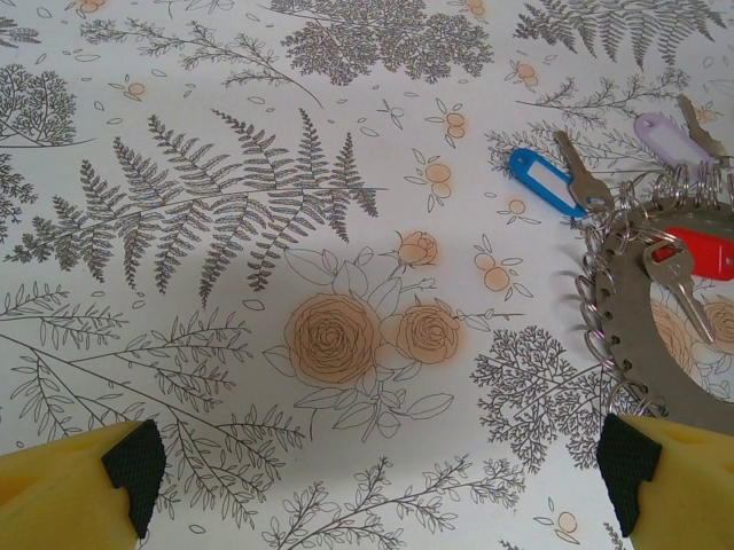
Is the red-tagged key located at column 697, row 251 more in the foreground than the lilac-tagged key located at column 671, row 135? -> yes
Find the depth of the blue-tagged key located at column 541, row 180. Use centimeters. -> approx. 23.1 centimeters
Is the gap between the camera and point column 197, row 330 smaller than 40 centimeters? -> yes
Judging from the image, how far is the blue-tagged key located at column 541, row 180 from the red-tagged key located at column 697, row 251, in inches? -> approx. 3.3 inches
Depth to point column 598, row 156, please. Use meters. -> approx. 0.243 meters
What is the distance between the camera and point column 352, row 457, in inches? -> approx. 6.7 inches
